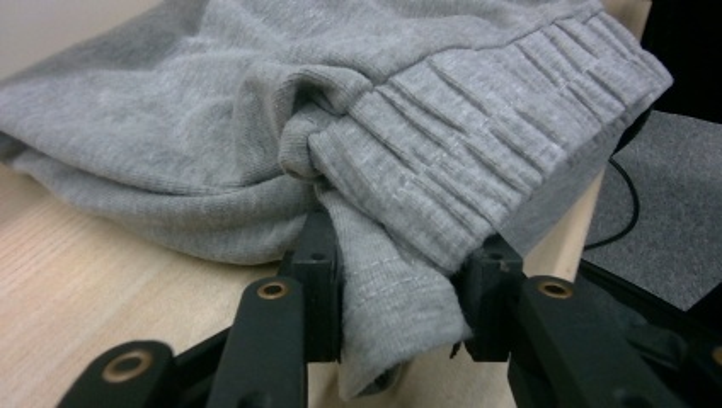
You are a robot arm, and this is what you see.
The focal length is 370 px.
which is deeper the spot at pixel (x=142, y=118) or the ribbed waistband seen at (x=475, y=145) the spot at pixel (x=142, y=118)
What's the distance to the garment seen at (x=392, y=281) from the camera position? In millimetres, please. 76 millimetres
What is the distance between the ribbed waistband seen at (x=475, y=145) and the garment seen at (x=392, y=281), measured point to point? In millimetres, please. 36 millimetres
